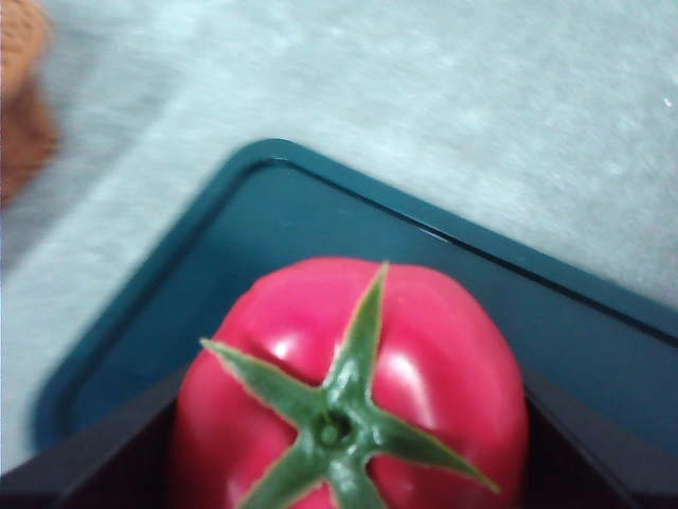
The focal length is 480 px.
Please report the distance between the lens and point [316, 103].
0.238 m

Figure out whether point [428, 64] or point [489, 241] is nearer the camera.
point [489, 241]

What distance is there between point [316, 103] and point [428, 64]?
0.059 m

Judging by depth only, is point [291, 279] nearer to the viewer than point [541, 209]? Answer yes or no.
yes

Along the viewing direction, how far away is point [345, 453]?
0.081 m

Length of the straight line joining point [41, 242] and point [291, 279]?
0.181 m

